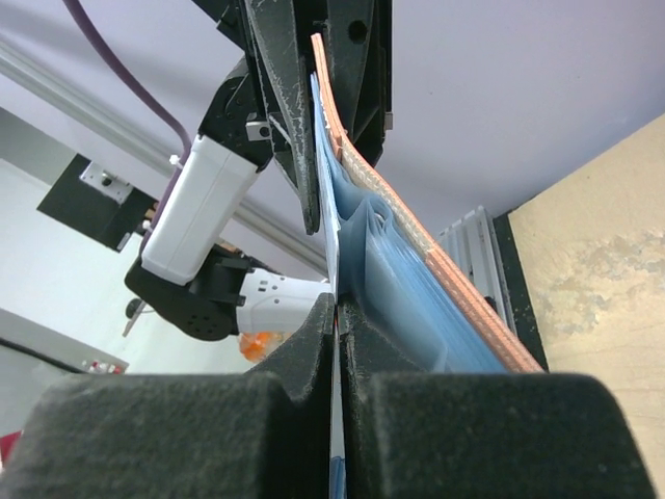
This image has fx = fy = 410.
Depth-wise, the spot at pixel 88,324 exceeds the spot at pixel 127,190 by 1329 mm.
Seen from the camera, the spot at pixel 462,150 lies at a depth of 642 mm.
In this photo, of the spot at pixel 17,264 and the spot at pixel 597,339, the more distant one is the spot at pixel 17,264.
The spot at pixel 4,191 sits 2463 mm from the camera.
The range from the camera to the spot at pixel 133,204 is 1129 mm.
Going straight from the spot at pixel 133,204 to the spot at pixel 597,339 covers 1123 mm.
